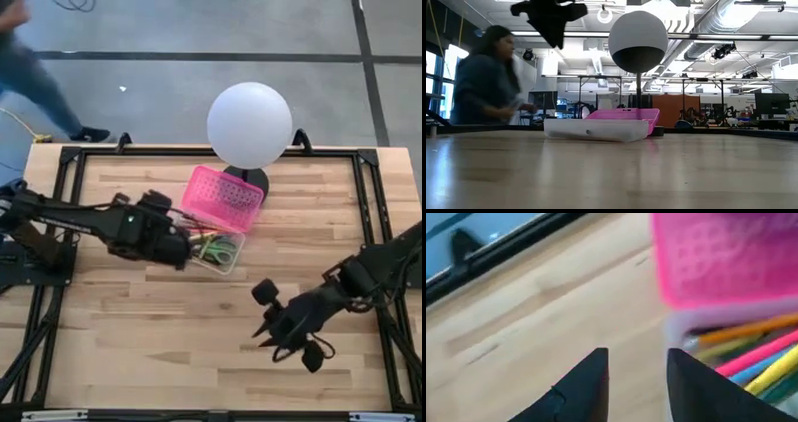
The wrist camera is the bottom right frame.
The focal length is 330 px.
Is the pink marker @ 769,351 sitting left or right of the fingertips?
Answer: From what I can see, right.
